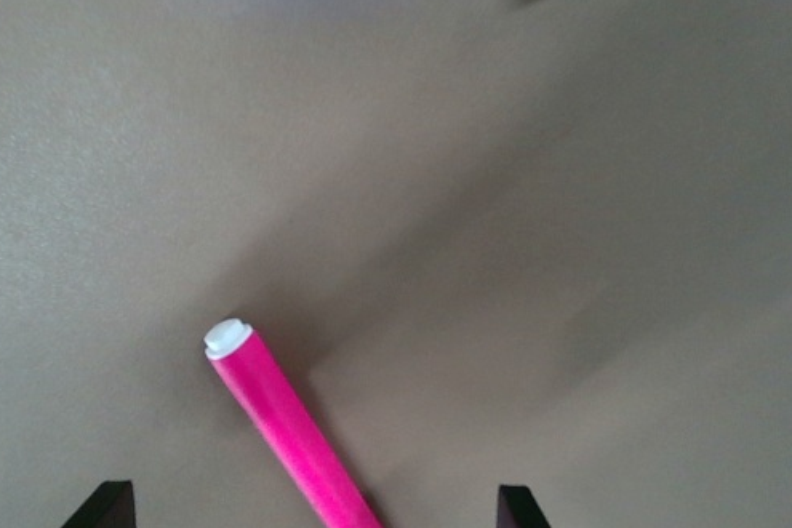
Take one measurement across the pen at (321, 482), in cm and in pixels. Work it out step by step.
Physical size ≈ 1.6 cm
Edge pixels: (302, 495), (345, 467)
Size in pixels = √((345 - 302)² + (495 - 467)²) = 51 px
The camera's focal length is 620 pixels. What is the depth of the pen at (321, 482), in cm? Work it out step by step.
Distance = focal length × physical size / size in pixels = 620 × 1.6 / 51 = 19.5 cm
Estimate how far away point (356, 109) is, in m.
0.169
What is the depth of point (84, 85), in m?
0.163
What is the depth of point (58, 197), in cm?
17.1
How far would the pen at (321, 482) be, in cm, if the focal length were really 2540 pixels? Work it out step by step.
Distance = focal length × physical size / size in pixels = 2540 × 1.6 / 51 = 79.7 cm
